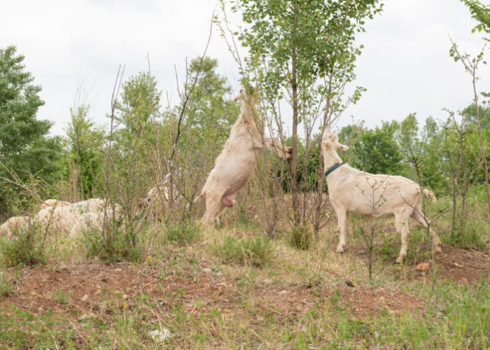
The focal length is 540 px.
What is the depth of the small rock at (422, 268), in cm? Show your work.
Opposite edges: (415, 267), (429, 267)
Real size ≈ 21.7 cm
Size in pixels = 429 − 415 = 14 px
Distance from the camera = focal length × real size / size in pixels = 540 × 21.7 / 14 = 837.0 cm
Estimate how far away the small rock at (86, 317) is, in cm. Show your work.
Opposite edges: (77, 318), (96, 315)
Real size ≈ 16.7 cm
Size in pixels = √((96 − 77)² + (318 − 315)²) = 19 px
Distance from the camera = focal length × real size / size in pixels = 540 × 16.7 / 19 = 474.6 cm
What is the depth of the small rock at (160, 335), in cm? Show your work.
Opposite edges: (150, 337), (172, 333)
Real size ≈ 18.7 cm
Size in pixels = √((172 − 150)² + (337 − 333)²) = 22 px
Distance from the camera = focal length × real size / size in pixels = 540 × 18.7 / 22 = 459.0 cm
